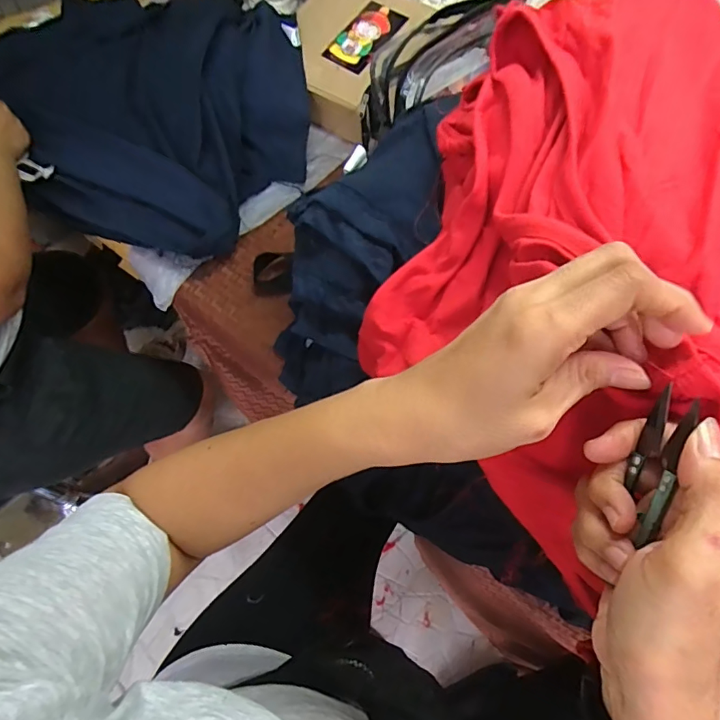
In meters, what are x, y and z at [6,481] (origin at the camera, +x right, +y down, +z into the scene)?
(-0.505, 0.176, 0.667)

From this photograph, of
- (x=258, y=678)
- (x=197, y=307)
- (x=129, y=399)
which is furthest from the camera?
(x=129, y=399)

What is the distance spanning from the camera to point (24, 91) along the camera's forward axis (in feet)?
2.397

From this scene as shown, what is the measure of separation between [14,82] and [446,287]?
2.590 feet

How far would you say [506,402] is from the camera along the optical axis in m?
0.204

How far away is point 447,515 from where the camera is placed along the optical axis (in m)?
0.396

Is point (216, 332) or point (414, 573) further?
point (414, 573)

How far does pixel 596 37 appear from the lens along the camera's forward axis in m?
0.287

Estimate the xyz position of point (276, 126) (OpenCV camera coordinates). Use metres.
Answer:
(-0.119, -0.333, 0.705)

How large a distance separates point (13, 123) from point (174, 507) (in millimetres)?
652

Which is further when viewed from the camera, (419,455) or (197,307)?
(197,307)

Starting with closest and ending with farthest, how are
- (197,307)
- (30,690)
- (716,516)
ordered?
(716,516)
(30,690)
(197,307)

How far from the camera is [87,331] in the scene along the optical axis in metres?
0.963

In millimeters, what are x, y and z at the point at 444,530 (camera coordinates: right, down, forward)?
(75, 152, 401)

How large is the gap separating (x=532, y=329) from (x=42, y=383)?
0.674 metres

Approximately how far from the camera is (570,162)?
0.271m

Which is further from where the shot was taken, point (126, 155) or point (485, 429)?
point (126, 155)

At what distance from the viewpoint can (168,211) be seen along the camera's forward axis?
2.086ft

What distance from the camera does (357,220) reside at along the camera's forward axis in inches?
16.11

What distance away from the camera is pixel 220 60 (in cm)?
72.1

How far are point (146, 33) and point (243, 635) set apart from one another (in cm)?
90.1

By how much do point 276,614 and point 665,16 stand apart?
0.626 m

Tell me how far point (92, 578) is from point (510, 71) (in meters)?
0.398
